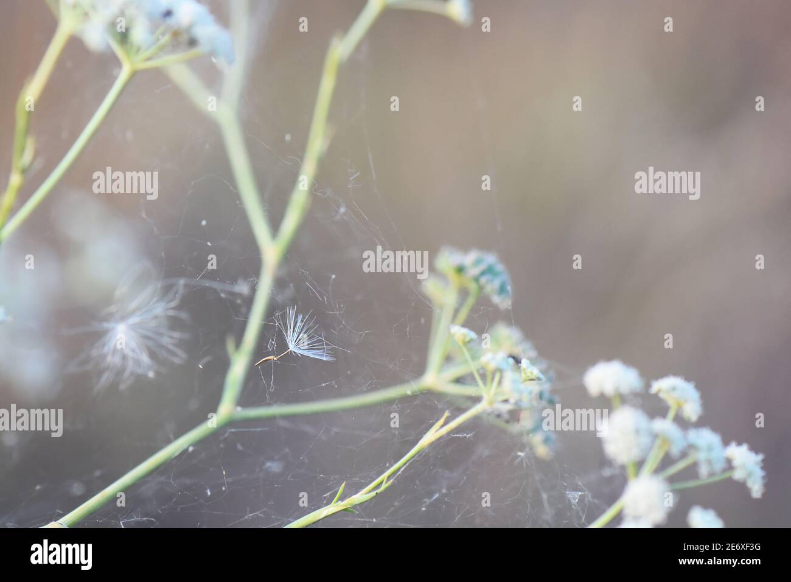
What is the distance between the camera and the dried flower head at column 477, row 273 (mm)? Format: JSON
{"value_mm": 140}
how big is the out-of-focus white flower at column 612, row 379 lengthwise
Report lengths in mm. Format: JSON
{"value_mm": 11}
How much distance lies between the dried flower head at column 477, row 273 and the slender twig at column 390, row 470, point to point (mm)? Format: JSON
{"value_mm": 38}
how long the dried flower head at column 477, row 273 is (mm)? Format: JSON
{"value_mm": 15}
